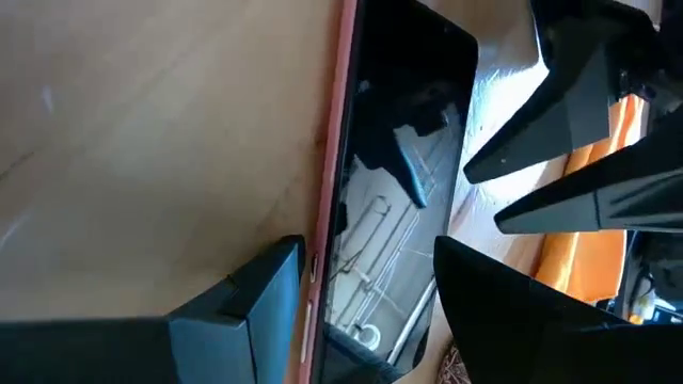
The fingertips will meet the phone at [395, 192] after a gripper-frame move of 0.01 meters to the right, 0.01 meters up and 0.02 meters forward.
